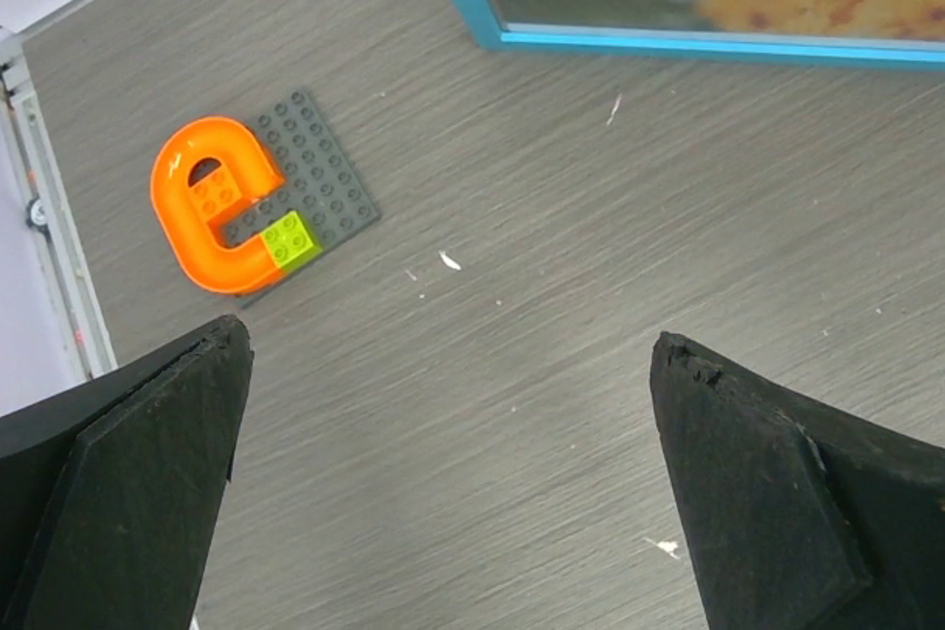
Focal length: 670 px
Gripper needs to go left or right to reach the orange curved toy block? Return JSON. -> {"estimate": "left"}
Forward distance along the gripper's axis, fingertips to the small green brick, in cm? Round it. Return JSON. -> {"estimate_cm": 24}
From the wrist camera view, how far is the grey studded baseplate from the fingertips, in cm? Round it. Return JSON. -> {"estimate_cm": 37}
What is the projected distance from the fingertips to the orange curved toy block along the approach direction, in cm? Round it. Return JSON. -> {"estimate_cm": 27}
